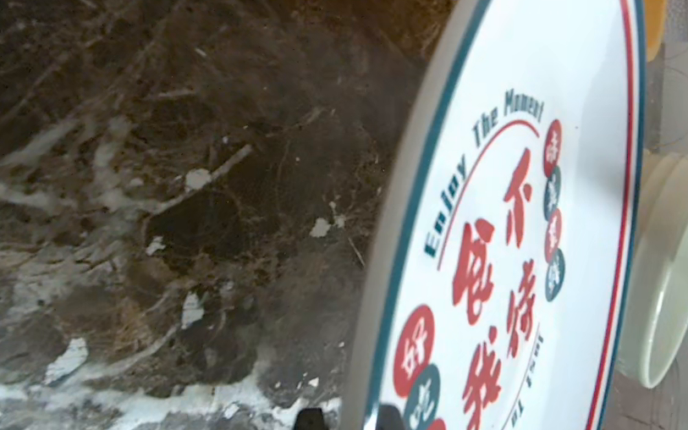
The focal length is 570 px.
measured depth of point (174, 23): 16.8 centimetres
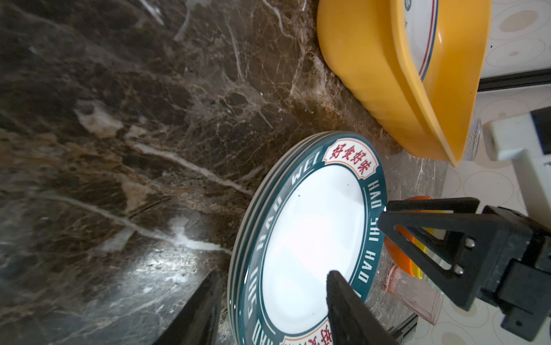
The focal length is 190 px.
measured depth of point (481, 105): 64.8 centimetres
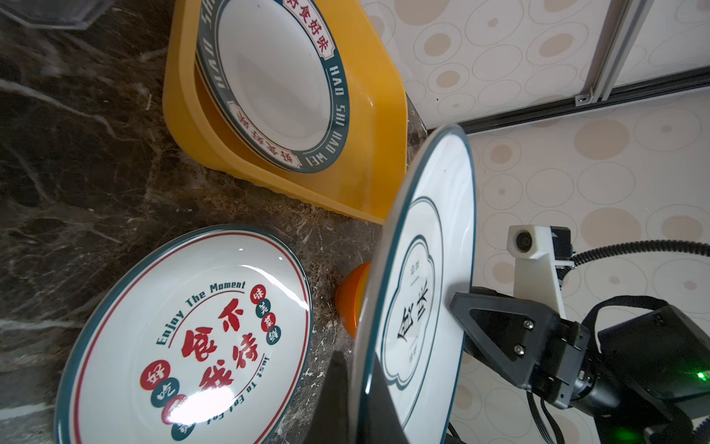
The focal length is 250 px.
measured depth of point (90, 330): 13.9 centimetres
